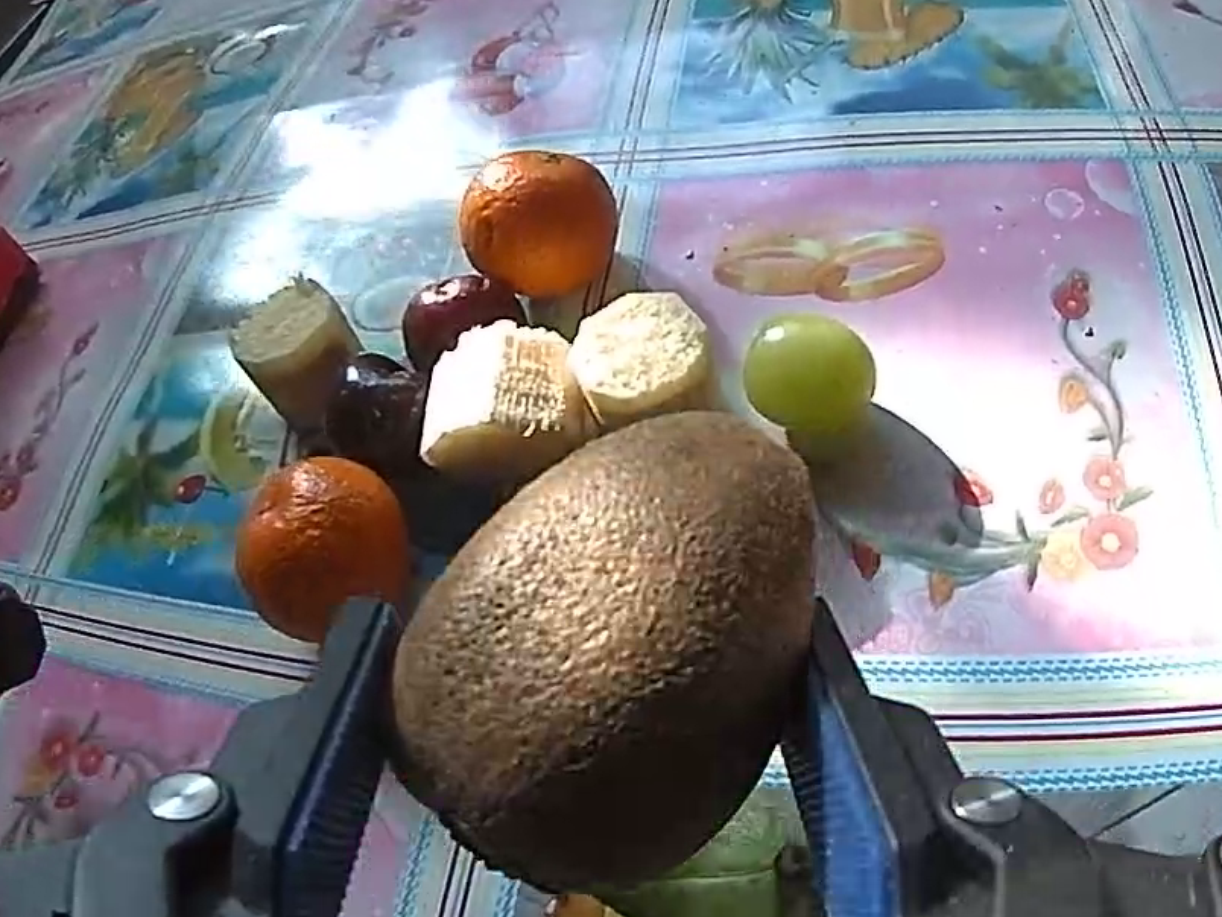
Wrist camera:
Flicking between left and right images of a stereo camera here, which would appear to jump less: the green grape @ [807, 371] or the brown kiwi @ [614, 642]?
the green grape

To bring the brown kiwi @ [614, 642] into the middle of the view after focusing on the green grape @ [807, 371], should I tell the operator to pan right or left?
left

If the brown kiwi @ [614, 642]'s image x-coordinate (increasing rightward) were mistakenly reported using the green grape @ [807, 371]'s, would the value be too large or too small?
too large

Pulled directly away from the camera, would the brown kiwi @ [614, 642] lead the way ahead of the green grape @ [807, 371]?
no

